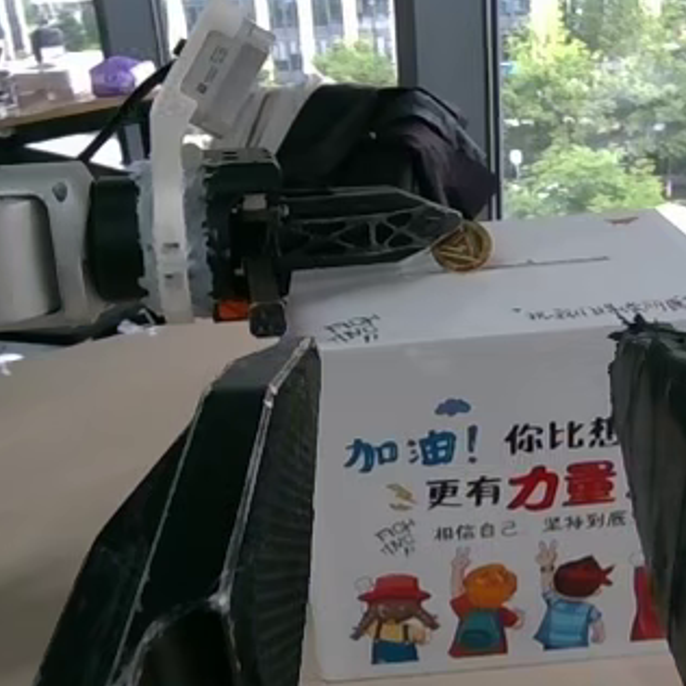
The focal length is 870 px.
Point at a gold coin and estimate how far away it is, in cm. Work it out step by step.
Position in the image: (459, 246)
Edge pixels: (447, 268), (485, 229)
Size in the image = √((485 - 447)² + (268 - 229)²) = 54 px
Real size ≈ 2.2 cm
Depth = focal length · real size / size in the image = 870 · 2.2 / 54 = 35.4 cm
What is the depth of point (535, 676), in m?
0.341
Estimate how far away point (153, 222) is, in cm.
30.0
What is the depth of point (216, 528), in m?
0.066
